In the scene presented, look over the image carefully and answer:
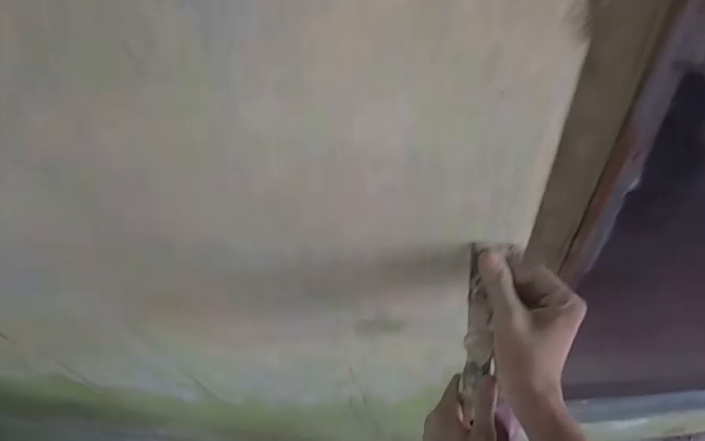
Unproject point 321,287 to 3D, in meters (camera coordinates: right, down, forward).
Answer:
(-0.030, 0.063, 0.465)

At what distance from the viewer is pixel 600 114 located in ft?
0.975

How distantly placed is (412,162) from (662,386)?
6.668 ft

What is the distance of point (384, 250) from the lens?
40.5cm

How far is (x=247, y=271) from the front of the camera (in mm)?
436

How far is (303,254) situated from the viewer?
1.365ft

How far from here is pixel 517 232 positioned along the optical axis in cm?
37.2

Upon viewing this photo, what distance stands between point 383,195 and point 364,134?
0.063 metres

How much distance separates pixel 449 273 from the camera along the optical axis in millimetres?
427

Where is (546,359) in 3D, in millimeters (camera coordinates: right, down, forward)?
(149, 106, 344)

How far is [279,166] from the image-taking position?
1.060 feet

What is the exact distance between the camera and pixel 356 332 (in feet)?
1.801

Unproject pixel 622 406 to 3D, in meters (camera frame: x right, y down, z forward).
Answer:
(0.597, 0.407, 0.907)

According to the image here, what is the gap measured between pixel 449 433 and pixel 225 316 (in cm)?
28.1

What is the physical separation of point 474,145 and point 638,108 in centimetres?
11.9

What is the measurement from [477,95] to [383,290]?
0.247 meters

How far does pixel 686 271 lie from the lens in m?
1.551
